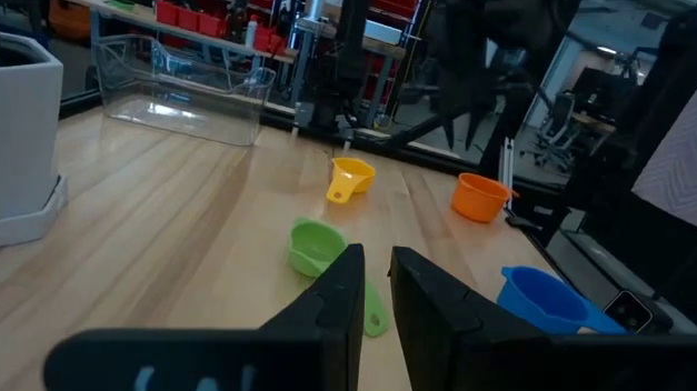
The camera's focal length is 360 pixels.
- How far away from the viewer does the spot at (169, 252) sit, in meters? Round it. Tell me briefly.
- Looking through the camera, the spot at (169, 252) is about 0.33 meters away.
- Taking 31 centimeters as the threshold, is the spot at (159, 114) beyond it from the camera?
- Yep
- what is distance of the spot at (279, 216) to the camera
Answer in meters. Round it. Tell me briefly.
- The spot at (279, 216) lies at roughly 0.44 meters from the camera.
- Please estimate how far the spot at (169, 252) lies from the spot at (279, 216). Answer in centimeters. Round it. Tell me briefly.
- The spot at (279, 216) lies at a distance from the spot at (169, 252) of about 14 centimeters.
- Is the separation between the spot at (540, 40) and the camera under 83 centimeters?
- Yep
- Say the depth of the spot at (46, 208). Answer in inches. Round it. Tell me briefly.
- Seen from the camera, the spot at (46, 208) lies at a depth of 12 inches.
